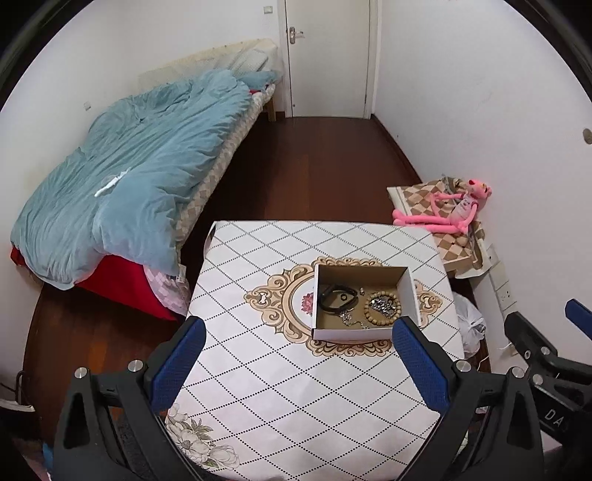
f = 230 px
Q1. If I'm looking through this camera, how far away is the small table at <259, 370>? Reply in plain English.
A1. The depth is 0.355 m.

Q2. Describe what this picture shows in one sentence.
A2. Two black robot grippers with blue pads reach over a table with a patterned white cloth and an open box of jewellery, in a bedroom with an unmade bed and a pink plush toy.

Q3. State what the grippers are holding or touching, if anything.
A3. Nothing held; both grippers look empty.

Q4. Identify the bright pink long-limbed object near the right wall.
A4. It is a pink plush toy.

